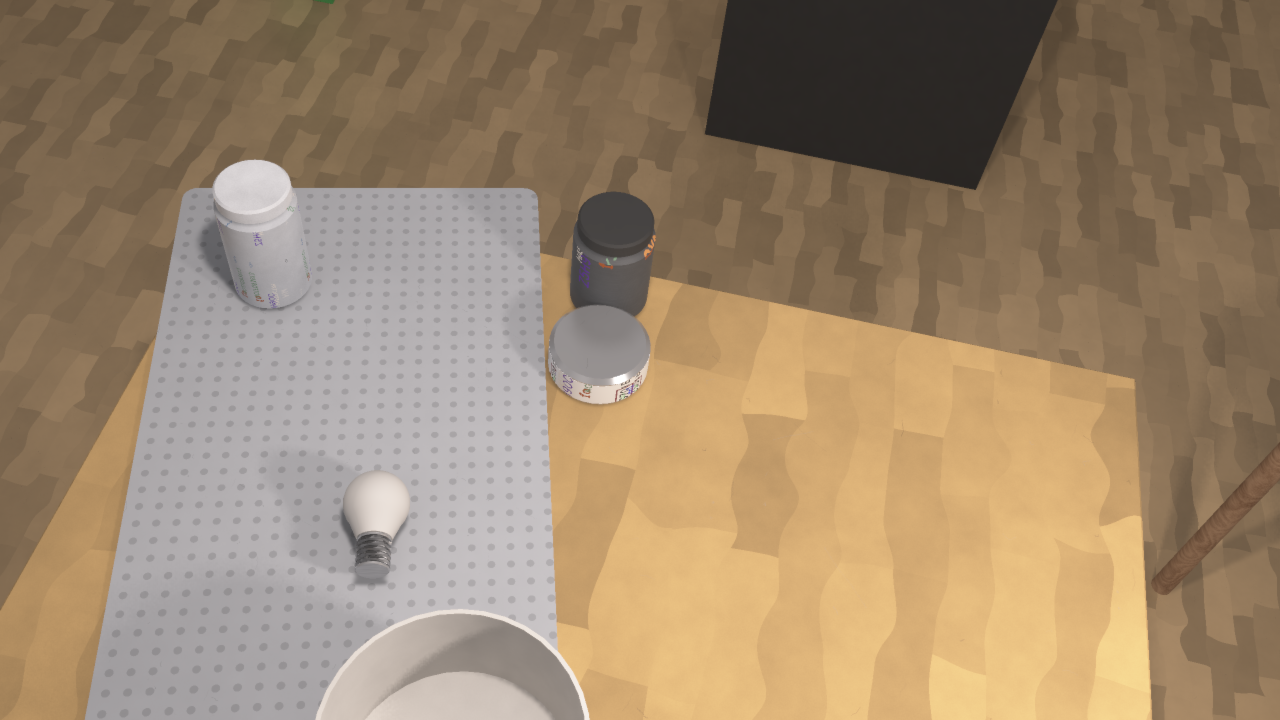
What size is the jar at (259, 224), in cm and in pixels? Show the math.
Actual size ≈ 12.7 cm
Opposite edges: (244, 161), (280, 306)
Size in pixels = √((280 − 244)² + (306 − 161)²) = 149 px
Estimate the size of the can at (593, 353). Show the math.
Actual size ≈ 8.2 cm
Opposite edges: (549, 350), (648, 358)
Size in pixels = √((648 − 549)² + (358 − 350)²) = 99 px
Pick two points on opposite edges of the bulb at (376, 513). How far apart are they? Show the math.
Actual size ≈ 7.8 cm
Opposite edges: (376, 470), (376, 577)
Size in pixels = 577 − 470 = 107 px
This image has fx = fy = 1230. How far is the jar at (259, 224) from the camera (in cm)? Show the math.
Distance from the camera = focal length × actual size / size in pixels = 1230 × 12.7 / 149 = 104.8 cm
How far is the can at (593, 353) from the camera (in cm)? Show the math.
Distance from the camera = focal length × actual size / size in pixels = 1230 × 8.2 / 99 = 101.9 cm
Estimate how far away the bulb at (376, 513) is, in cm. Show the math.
Distance from the camera = focal length × actual size / size in pixels = 1230 × 7.8 / 107 = 89.7 cm
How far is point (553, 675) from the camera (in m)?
0.82
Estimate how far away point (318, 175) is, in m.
2.03
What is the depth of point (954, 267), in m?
2.03
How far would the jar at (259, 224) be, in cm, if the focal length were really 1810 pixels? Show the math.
Distance from the camera = focal length × actual size / size in pixels = 1810 × 12.7 / 149 = 154.3 cm
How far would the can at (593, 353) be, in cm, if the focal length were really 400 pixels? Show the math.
Distance from the camera = focal length × actual size / size in pixels = 400 × 8.2 / 99 = 33.1 cm
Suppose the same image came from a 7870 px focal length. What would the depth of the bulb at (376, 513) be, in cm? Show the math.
Distance from the camera = focal length × actual size / size in pixels = 7870 × 7.8 / 107 = 573.7 cm
